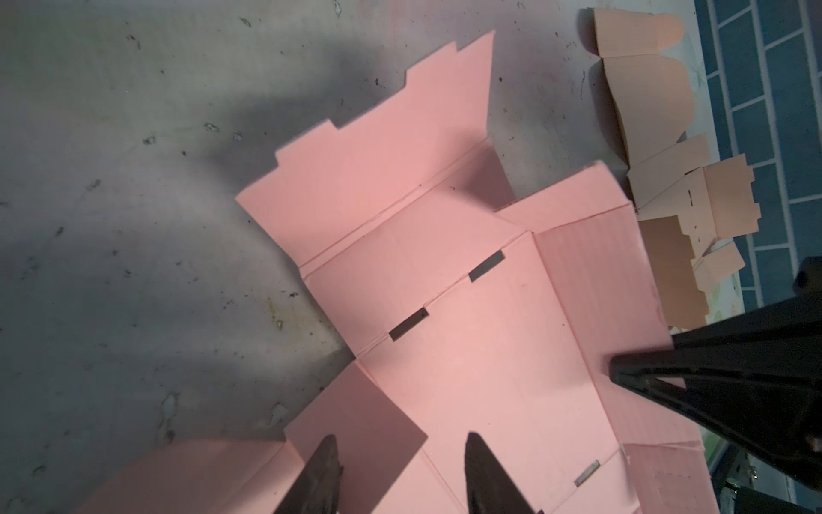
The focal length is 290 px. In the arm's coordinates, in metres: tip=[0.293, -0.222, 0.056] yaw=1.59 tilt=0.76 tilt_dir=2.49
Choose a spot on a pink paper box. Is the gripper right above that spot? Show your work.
Pink paper box: pixel (383, 204)
Spot straight below the gripper: (381, 435)
Error right in the picture ≈ 0.004 m
Error up in the picture ≈ 0.083 m
Picture right, in the arm's axes = (cos(yaw), sin(yaw)) = (cos(1.59), sin(1.59)) = (-0.019, 1.000)
Picture up, in the arm's axes = (-sin(yaw), cos(yaw)) = (-1.000, -0.019)
Move = error right * picture right + error up * picture up = 0.004 * (-0.019, 1.000) + 0.083 * (-1.000, -0.019) = (-0.083, 0.002) m
Goal = tip + move = (0.293, -0.222) + (-0.083, 0.002) = (0.210, -0.220) m
Length of the move = sqrt((-0.083)^2 + 0.002^2) = 0.083 m
Lined up (within 0.02 m)? 0.083 >= 0.02, so no
